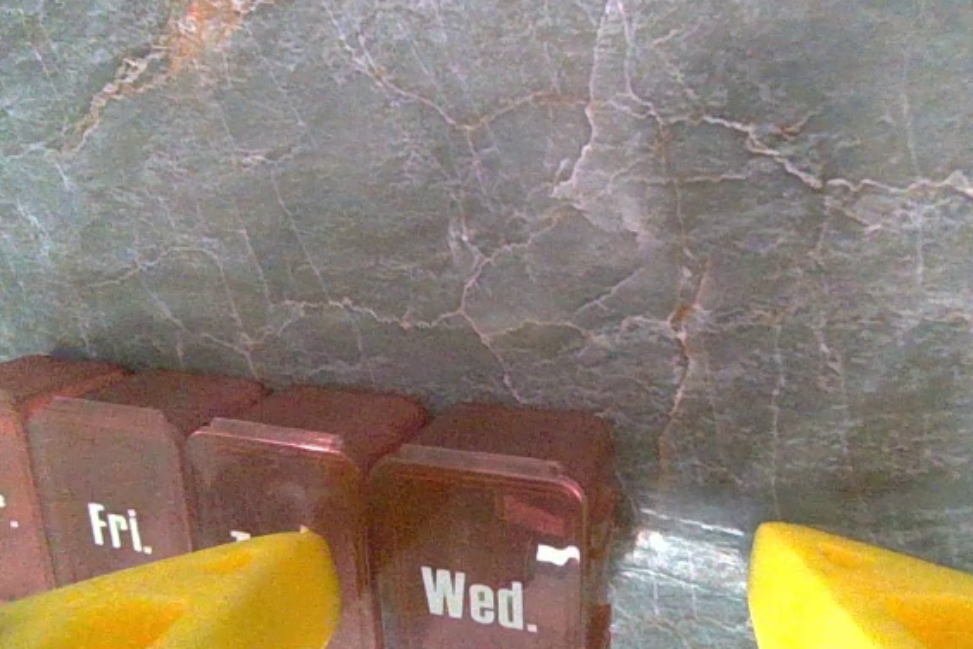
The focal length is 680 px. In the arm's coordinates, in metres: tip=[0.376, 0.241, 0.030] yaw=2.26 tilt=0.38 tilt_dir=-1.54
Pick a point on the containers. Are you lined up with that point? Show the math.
Containers: at (302, 472)
Spot straight below the gripper: (535, 555)
Offset right in the picture ≈ -0.028 m
Offset up in the picture ≈ 0.013 m
Picture right, in the arm's axes = (cos(yaw), sin(yaw)) = (cos(2.26), sin(2.26)) = (-0.636, 0.772)
Picture up, in the arm's axes = (-sin(yaw), cos(yaw)) = (-0.772, -0.636)
Move = offset right × picture right + offset up × picture up = -0.028 × (-0.636, 0.772) + 0.013 × (-0.772, -0.636) = (0.008, -0.030) m
Target = tip + move = (0.376, 0.241) + (0.008, -0.030) = (0.384, 0.211) m
Length of the move = √(0.008² + (-0.030)²) = 0.031 m
Lined up (within 0.02 m)? 0.031 ≥ 0.02, so no
